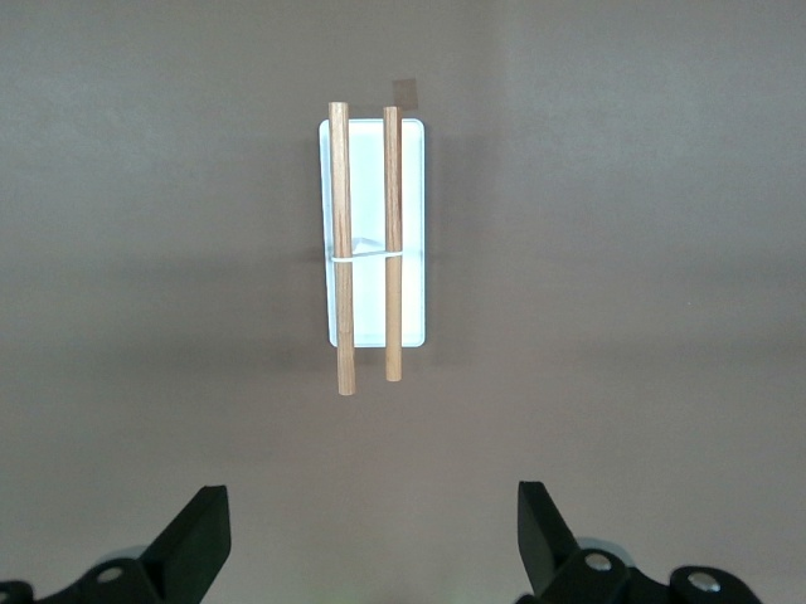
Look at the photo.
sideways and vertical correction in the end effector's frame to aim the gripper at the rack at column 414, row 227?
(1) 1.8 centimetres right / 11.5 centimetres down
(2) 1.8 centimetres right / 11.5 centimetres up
2
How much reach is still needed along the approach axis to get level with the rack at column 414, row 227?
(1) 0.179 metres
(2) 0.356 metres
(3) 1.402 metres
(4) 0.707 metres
2
